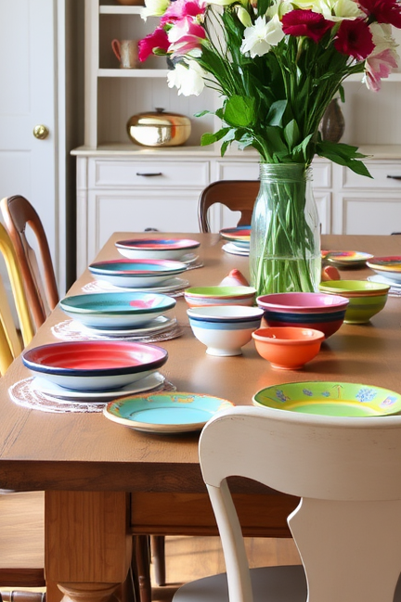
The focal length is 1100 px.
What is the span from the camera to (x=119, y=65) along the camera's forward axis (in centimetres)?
578

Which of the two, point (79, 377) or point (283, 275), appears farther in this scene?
point (283, 275)

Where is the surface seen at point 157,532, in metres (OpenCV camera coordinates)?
(-0.06, 0.34, 1.69)

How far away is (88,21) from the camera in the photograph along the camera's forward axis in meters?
5.35

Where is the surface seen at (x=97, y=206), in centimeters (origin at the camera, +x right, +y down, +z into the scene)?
(-51, -47, 541)

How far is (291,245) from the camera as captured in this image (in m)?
2.38

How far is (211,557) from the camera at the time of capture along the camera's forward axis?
10.1 feet

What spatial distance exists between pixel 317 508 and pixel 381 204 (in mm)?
4080

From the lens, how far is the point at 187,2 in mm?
2224

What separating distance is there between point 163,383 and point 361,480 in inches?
24.4

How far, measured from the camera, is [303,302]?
223 centimetres

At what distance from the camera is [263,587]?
186 centimetres

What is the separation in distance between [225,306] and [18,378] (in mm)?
459

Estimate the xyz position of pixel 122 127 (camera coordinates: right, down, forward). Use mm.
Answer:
(-423, -932, 5847)

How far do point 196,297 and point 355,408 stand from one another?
73cm

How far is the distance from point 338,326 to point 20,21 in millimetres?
3537

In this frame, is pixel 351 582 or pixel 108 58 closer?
pixel 351 582

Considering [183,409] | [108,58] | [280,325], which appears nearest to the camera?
[183,409]

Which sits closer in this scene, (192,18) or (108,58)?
(192,18)

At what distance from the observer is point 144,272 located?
8.95ft

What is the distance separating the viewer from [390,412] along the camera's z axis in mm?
1730

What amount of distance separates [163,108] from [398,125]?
1254 mm

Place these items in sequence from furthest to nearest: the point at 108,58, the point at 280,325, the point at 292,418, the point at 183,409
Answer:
the point at 108,58 > the point at 280,325 > the point at 183,409 > the point at 292,418
